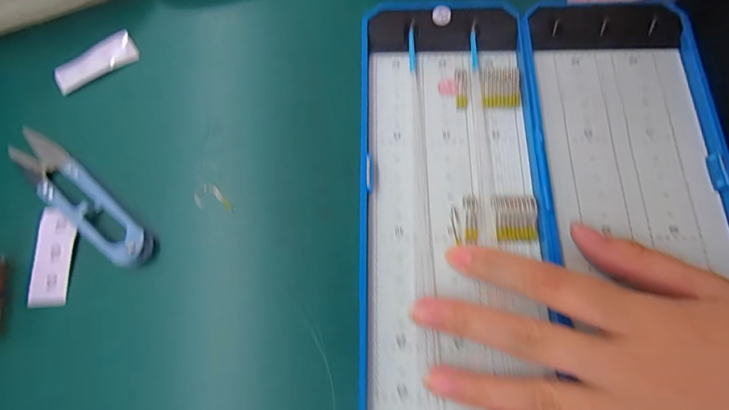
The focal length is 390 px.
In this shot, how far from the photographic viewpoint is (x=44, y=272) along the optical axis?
0.190m

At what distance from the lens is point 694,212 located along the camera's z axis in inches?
7.37

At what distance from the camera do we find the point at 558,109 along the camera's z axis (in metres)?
0.207

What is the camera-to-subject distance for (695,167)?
194 millimetres

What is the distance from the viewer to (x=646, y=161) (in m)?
0.197

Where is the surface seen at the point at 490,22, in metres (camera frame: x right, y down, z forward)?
(0.071, -0.102, 0.217)

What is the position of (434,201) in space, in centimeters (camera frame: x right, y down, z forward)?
(3.5, -0.2, 19.4)

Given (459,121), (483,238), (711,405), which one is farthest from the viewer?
(459,121)

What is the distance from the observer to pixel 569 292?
0.151 metres

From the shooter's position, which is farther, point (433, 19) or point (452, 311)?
point (433, 19)

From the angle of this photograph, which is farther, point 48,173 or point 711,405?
point 48,173

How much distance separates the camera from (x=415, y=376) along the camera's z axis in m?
0.168

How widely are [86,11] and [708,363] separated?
14.12 inches

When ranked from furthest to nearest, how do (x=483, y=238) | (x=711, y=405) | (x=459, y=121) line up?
(x=459, y=121)
(x=483, y=238)
(x=711, y=405)

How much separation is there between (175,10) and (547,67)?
0.240 metres

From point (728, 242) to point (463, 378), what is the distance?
0.457 feet

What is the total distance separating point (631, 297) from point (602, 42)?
0.479 ft

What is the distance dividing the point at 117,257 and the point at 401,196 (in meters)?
0.140

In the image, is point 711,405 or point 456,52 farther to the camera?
point 456,52

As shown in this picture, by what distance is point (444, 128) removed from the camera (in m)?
0.205

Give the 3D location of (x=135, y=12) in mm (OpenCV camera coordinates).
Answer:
(-150, -126, 255)

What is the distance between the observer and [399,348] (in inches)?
6.76

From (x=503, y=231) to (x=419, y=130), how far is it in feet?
0.219
